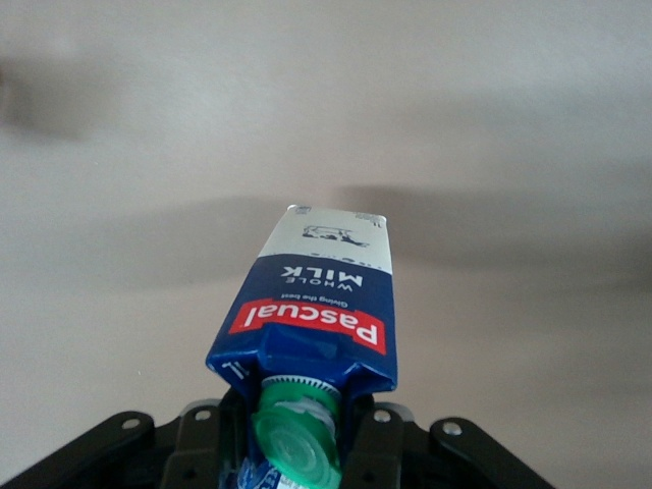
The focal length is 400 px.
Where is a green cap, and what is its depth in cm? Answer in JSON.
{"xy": [297, 443], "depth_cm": 11.8}
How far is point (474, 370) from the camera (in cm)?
48.2
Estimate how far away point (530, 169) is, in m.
0.40
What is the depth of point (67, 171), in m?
0.42
